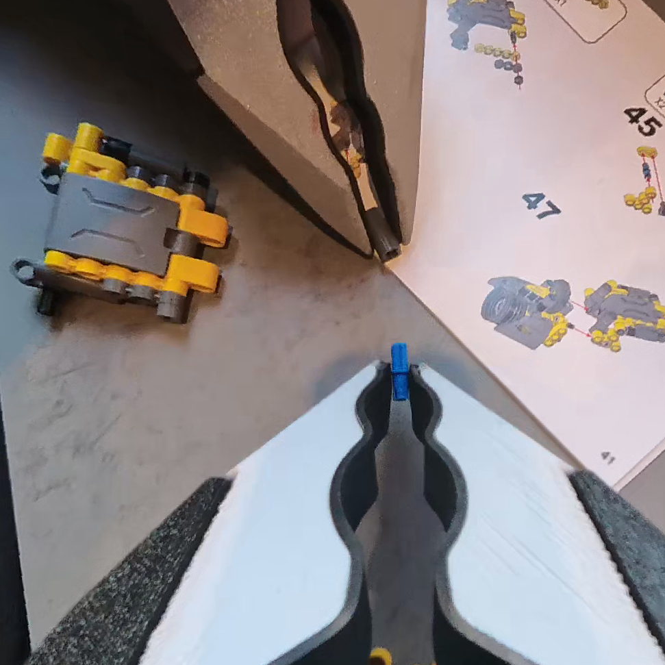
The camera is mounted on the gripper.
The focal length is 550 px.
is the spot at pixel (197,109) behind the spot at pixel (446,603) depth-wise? Yes
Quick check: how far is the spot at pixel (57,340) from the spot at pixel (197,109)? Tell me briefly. 9.5 cm
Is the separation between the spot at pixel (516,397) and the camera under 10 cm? No
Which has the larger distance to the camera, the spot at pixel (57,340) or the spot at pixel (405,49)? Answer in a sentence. The farther one is the spot at pixel (57,340).
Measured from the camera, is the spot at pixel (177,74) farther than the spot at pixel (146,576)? Yes
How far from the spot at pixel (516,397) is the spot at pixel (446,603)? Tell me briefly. Best guess: 10.2 cm.
